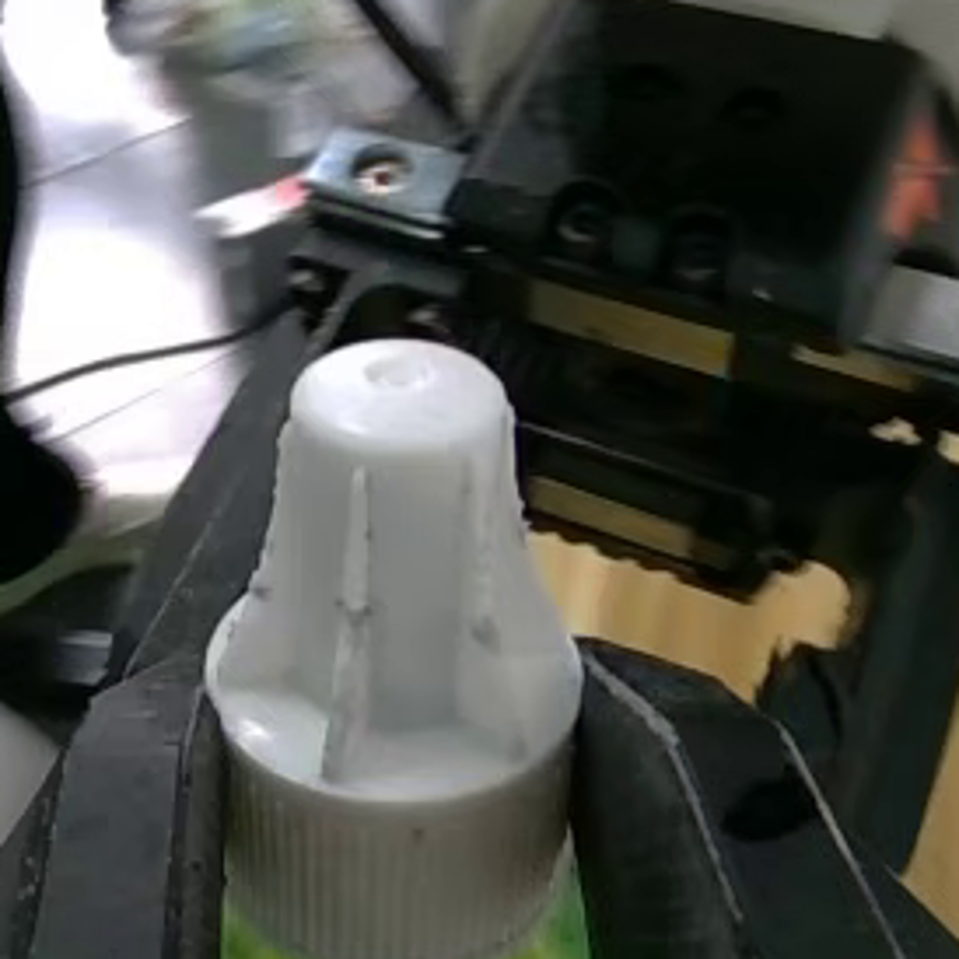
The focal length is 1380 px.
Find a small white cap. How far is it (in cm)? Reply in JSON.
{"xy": [397, 663], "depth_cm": 8.4}
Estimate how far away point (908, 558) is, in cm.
12.5
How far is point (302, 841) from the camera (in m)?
0.087
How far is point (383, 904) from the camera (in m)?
0.087
